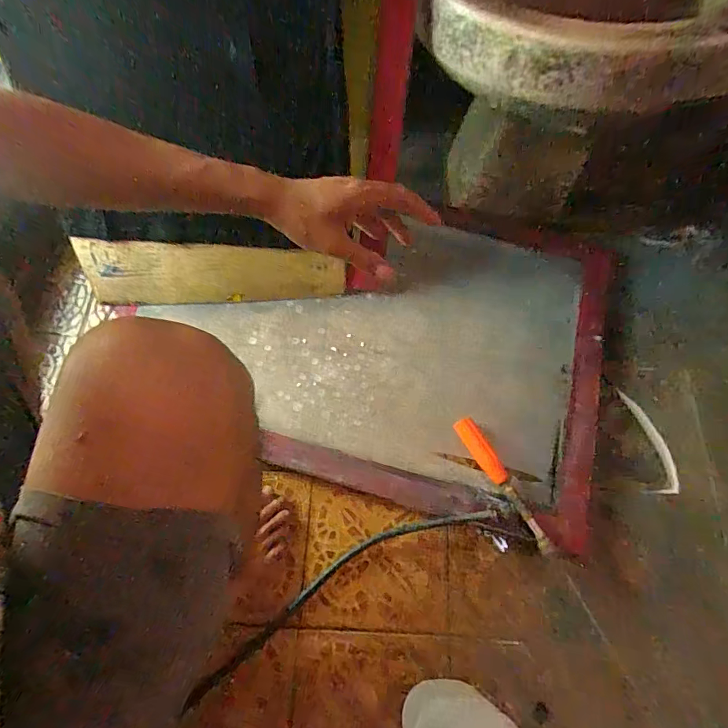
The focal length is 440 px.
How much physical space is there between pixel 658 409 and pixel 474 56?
60.5cm

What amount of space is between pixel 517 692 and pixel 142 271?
77.3cm

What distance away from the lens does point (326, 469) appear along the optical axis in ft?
2.095

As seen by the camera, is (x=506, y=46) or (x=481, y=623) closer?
(x=506, y=46)

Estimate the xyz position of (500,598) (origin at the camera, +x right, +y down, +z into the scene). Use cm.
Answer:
(18.6, 32.0, 60.1)

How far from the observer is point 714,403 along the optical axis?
2.345ft

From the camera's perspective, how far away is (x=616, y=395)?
0.714m

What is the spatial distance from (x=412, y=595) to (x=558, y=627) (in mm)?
199

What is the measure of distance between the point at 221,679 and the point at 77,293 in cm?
60.2

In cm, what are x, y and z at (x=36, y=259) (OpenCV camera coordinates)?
(-50.1, -16.0, 67.5)

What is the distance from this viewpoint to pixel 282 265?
681 mm

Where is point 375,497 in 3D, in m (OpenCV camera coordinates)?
(0.016, 0.190, 0.628)

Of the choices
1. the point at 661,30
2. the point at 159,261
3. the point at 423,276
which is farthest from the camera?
the point at 423,276

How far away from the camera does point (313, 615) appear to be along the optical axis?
0.585 meters

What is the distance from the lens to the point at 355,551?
2.000 ft

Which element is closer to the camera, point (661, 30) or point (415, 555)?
point (661, 30)

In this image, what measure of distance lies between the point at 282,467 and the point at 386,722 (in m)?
0.338

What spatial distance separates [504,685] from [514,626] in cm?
6.9

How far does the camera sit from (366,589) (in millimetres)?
597

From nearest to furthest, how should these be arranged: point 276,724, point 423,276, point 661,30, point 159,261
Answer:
point 661,30, point 276,724, point 159,261, point 423,276

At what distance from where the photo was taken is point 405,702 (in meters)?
0.546

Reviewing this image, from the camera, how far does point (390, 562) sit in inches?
23.89

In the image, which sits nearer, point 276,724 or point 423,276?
point 276,724
